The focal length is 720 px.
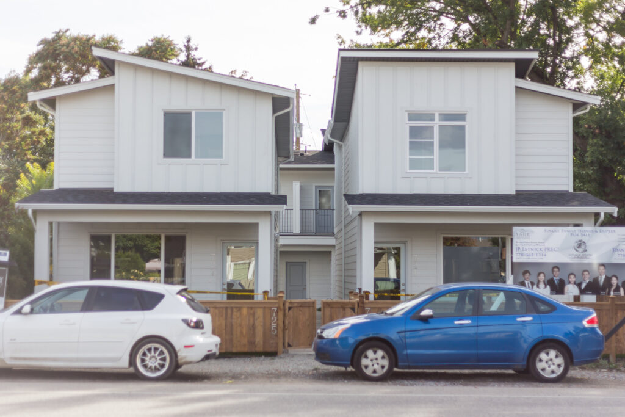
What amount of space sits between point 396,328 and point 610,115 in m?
15.6

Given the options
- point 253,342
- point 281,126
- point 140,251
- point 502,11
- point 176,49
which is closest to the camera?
point 253,342

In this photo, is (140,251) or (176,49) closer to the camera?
(140,251)

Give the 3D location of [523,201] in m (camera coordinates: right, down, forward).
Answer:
(4.82, -0.17, 16.41)

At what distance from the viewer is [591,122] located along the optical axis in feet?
76.6

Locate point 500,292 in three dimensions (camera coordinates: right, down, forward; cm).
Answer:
(294, 132, 1124)

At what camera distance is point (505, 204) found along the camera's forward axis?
52.3 feet

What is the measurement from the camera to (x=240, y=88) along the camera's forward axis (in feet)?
56.7

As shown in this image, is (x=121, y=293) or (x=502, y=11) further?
(x=502, y=11)

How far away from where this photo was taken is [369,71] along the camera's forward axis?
17344 millimetres

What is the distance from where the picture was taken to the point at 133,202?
1573 centimetres

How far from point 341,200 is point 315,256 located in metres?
5.75

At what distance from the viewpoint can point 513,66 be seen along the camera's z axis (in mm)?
17422

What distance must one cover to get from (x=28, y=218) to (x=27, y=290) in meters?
2.56

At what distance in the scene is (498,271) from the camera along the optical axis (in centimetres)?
1808

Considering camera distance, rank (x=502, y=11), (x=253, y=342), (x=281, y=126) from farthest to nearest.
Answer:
(x=502, y=11)
(x=281, y=126)
(x=253, y=342)

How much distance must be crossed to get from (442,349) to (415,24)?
21.8 metres

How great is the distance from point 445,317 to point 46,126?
33587 millimetres

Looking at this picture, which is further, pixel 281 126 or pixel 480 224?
pixel 281 126

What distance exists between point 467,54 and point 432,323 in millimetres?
8445

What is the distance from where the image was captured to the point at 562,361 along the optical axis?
11094 mm

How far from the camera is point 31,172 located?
84.1 feet

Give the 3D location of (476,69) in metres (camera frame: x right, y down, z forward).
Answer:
(4.00, -3.39, 17.50)
